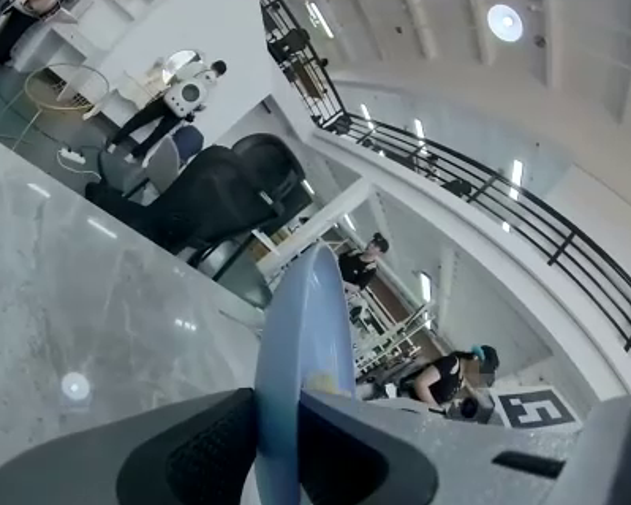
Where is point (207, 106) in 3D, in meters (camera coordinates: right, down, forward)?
(-1.399, -2.049, 2.819)

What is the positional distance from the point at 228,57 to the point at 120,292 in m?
3.544

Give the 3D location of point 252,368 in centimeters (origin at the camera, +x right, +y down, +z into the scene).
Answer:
(-14.7, 27.9, 51.9)

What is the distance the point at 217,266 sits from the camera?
2.481 m

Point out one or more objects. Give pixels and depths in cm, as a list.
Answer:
- plate (291, 368): 9.3 cm

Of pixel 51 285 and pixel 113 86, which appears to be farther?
pixel 113 86

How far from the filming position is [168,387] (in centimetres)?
28.2

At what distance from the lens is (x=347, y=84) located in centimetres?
562.4

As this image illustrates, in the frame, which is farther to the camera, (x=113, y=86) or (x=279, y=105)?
(x=279, y=105)

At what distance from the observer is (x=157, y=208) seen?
65.9 cm

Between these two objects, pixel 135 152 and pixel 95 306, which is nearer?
pixel 95 306

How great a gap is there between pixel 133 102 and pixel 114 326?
3.397 m

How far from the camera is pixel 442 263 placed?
387.7 centimetres

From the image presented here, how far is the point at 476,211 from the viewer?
2788 millimetres

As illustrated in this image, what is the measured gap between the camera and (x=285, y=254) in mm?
3834

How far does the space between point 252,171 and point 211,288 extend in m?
0.393

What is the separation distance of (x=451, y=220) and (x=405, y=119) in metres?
3.903

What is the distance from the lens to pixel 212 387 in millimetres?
363
